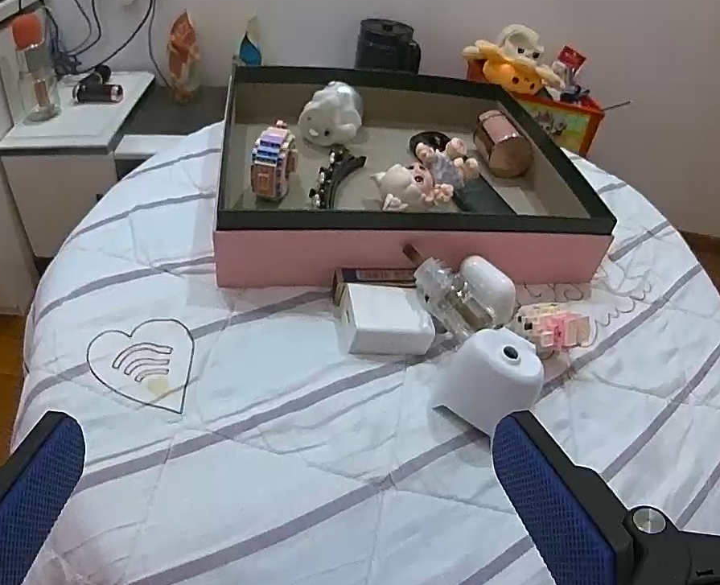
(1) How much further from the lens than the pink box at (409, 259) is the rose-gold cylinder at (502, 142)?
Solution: approx. 0.109 m
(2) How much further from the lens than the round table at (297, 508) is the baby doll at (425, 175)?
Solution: approx. 0.140 m
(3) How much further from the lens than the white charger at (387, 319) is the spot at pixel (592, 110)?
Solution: approx. 0.794 m
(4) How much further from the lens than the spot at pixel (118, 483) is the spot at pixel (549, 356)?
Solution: approx. 0.099 m
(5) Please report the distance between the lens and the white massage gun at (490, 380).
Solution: approx. 0.239 m
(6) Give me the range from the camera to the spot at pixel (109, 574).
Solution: approx. 0.182 m
